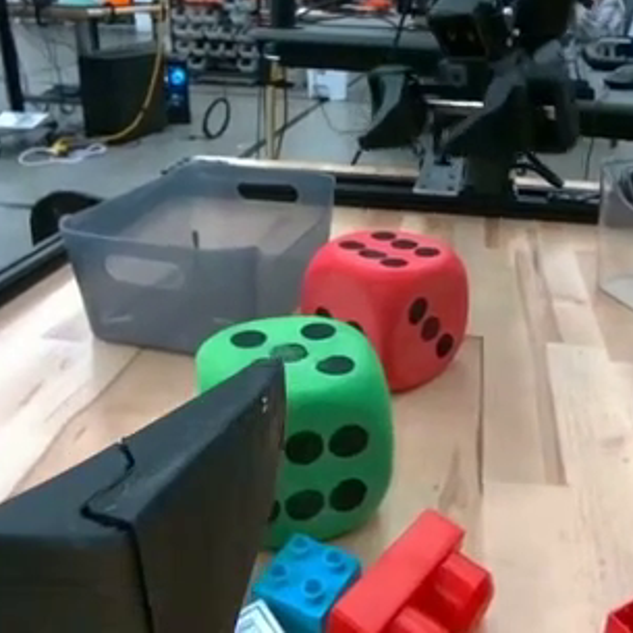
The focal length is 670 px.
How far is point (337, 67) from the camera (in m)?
1.237
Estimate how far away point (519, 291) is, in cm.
56.6
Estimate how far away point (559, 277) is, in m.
0.599
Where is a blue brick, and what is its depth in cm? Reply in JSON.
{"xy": [310, 573], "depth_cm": 26.4}
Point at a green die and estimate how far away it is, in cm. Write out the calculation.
Pixel: (333, 480)
Edges: (265, 321), (354, 526)
Apparent size = sqrt((354 - 265)^2 + (526 - 321)^2) = 223 px
Real size: about 10.3 cm
Distance from the camera = focal length * real size / apparent size = 670 * 10.3 / 223 = 30.9 cm
